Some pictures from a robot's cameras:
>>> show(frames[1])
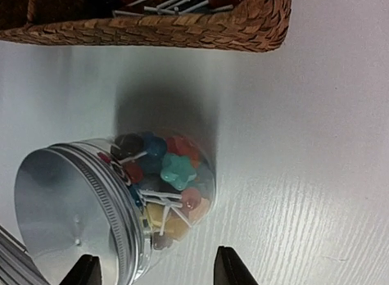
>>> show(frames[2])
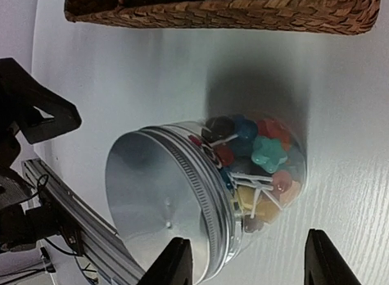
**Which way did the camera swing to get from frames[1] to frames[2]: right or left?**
left

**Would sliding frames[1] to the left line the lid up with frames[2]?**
no

